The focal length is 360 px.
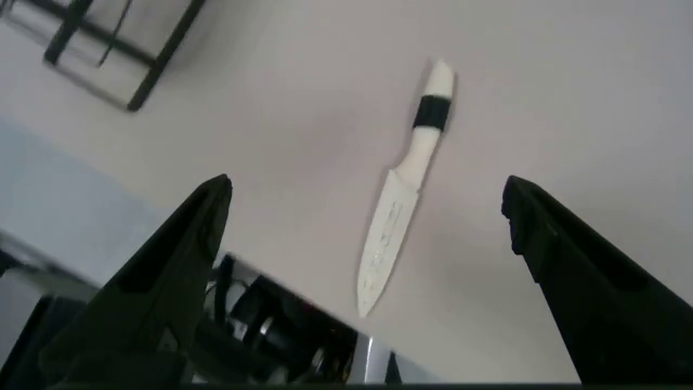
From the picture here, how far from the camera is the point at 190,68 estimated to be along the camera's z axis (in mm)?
290

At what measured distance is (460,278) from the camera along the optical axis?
0.24m

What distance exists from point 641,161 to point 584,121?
4.2cm

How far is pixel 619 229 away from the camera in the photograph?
0.722 feet

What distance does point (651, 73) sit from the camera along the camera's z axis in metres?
0.22

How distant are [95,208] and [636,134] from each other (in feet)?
4.62

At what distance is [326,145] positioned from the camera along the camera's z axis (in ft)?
0.86

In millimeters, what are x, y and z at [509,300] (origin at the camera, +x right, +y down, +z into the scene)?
(108, 69, 231)

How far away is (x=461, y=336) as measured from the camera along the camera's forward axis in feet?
0.77

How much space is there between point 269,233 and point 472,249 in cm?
14.7

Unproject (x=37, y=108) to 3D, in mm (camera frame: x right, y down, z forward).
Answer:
(-283, -81, 322)

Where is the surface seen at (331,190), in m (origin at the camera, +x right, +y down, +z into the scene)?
(-0.009, -0.004, 0.259)

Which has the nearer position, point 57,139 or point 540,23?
point 540,23

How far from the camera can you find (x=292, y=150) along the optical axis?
0.876 feet

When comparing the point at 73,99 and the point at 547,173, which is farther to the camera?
the point at 73,99

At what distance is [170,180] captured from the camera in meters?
0.29

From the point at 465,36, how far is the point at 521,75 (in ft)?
0.15

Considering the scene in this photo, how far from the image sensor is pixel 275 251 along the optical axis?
0.27m

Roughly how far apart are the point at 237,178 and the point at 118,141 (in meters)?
0.12

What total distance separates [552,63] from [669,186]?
0.345 ft

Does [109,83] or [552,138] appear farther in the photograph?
[109,83]
